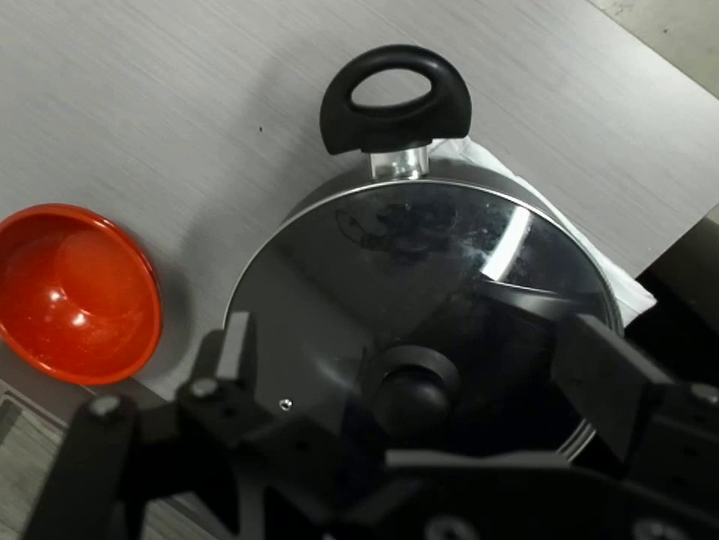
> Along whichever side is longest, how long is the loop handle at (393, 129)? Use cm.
roughly 7.9 cm
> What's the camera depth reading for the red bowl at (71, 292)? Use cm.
roughly 50.9 cm
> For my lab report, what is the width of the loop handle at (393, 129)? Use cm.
roughly 5.5 cm
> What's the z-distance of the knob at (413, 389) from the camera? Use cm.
roughly 30.5 cm
